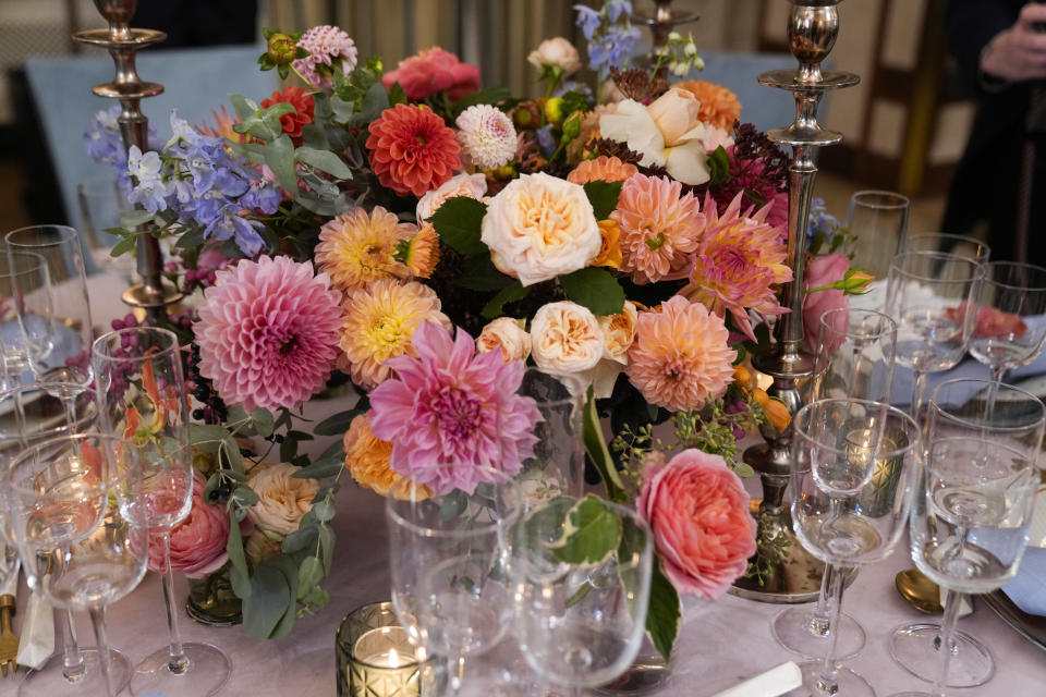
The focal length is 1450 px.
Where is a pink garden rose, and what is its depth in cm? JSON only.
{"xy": [697, 522], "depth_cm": 89.9}
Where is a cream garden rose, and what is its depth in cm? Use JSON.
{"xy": [540, 229], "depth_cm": 94.4}
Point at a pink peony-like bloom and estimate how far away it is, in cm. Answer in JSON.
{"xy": [453, 412], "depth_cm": 91.1}
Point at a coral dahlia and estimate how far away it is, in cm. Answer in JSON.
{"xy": [268, 332], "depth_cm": 97.0}
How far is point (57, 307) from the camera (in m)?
1.191
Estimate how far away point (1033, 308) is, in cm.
121.2
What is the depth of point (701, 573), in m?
0.891
